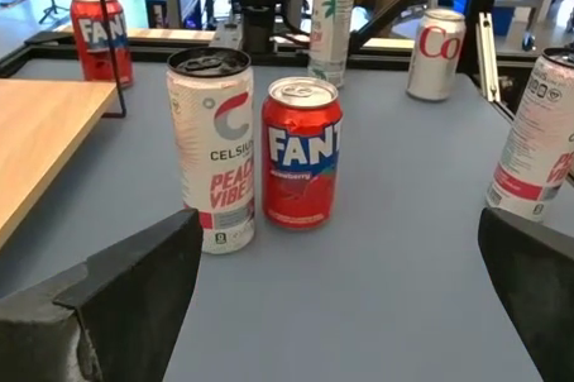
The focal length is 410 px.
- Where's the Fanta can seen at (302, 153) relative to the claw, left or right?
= left
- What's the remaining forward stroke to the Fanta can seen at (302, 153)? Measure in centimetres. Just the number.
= 21.8
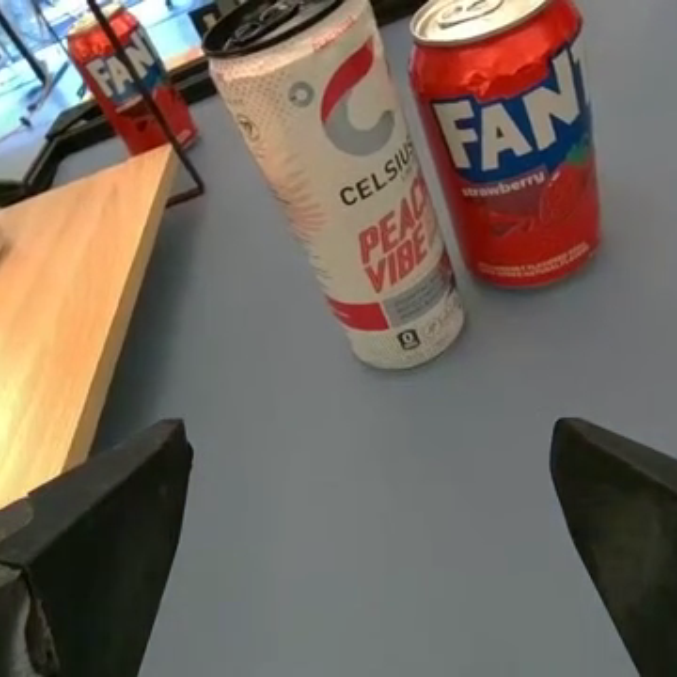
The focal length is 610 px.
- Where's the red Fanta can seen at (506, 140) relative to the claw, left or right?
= right
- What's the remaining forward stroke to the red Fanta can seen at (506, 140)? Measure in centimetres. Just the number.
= 15.6
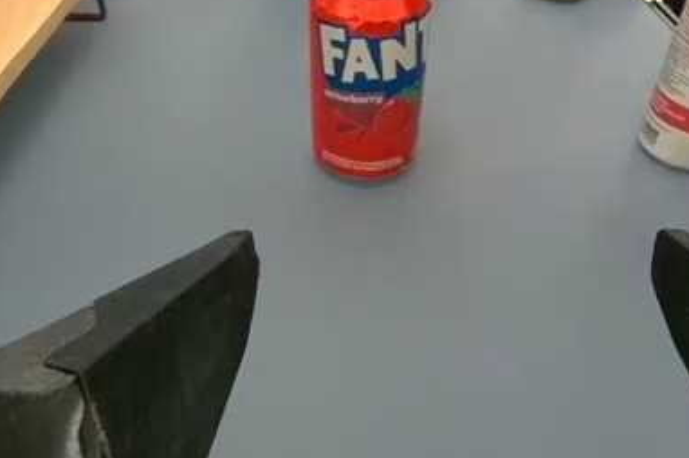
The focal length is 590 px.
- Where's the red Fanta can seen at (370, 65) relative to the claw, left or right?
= left
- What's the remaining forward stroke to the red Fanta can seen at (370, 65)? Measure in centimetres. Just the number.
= 22.0
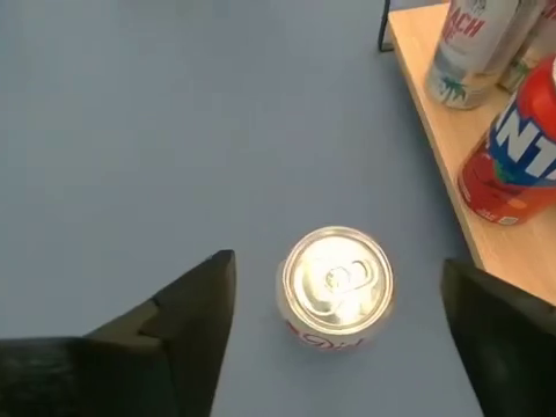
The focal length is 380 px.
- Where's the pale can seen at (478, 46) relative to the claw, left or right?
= right
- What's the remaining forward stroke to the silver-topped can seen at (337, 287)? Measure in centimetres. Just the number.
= 6.6
